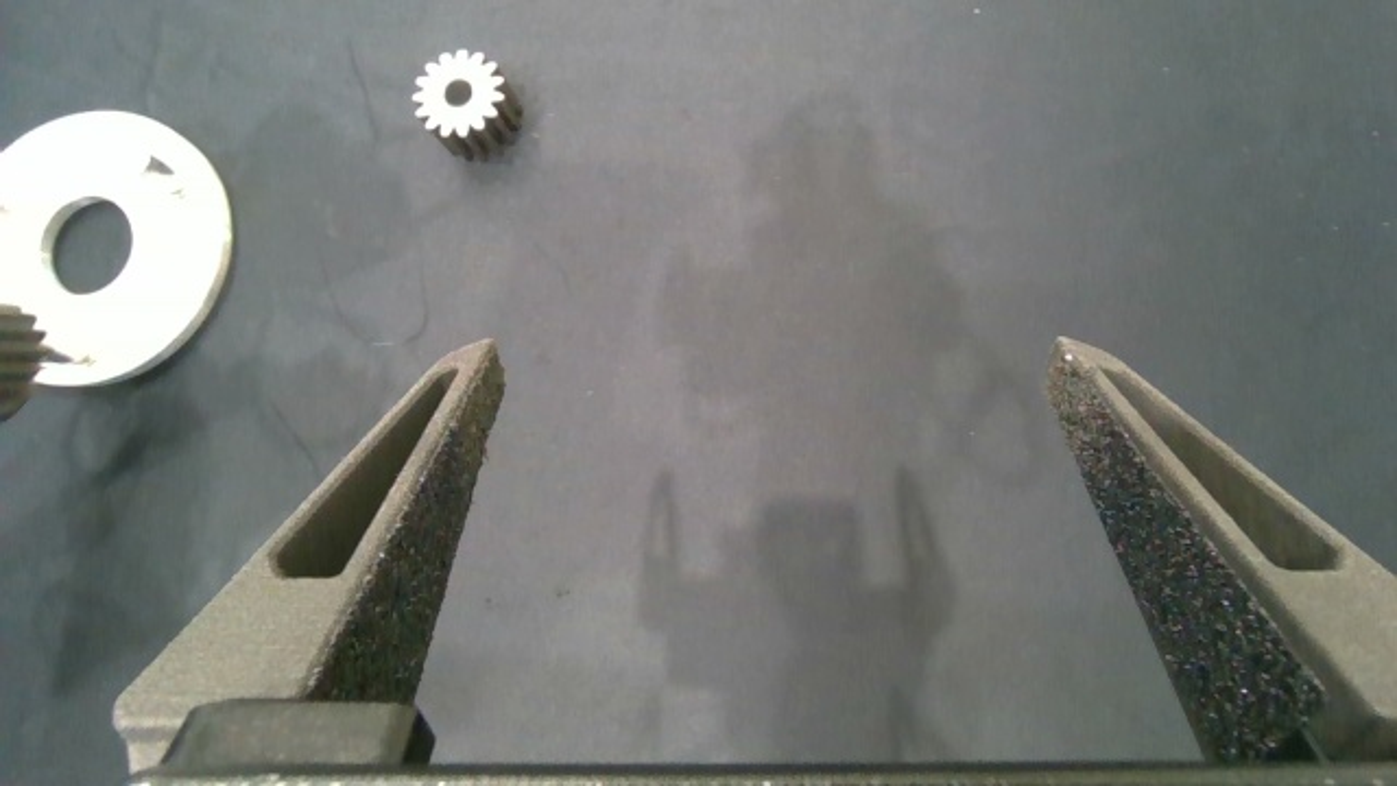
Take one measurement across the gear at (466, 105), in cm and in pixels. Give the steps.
Physical span ≈ 4.0 cm
Edges: (428, 130), (504, 82)
Span in pixels = √((504 − 428)² + (130 − 82)²) = 90 px
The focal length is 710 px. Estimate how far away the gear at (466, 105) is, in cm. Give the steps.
Depth = focal length × physical span / span in pixels = 710 × 4.0 / 90 = 31.6 cm
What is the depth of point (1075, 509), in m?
0.295
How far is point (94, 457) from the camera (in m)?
0.337
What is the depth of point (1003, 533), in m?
0.296
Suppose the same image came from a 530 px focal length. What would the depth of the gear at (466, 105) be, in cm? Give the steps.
Depth = focal length × physical span / span in pixels = 530 × 4.0 / 90 = 23.6 cm
